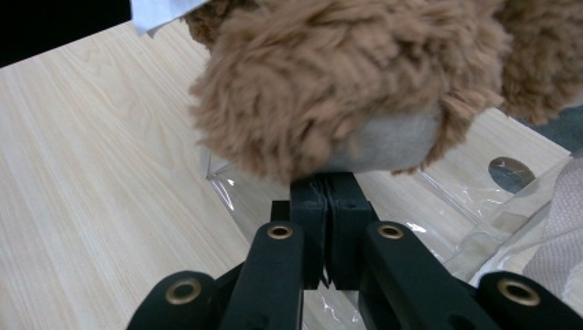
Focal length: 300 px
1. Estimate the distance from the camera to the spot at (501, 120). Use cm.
37.2 centimeters
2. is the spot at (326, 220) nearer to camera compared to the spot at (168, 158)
Yes
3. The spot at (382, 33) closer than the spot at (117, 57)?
Yes
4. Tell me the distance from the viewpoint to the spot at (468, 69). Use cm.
8.7 centimeters
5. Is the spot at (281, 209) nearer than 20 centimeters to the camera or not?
Yes
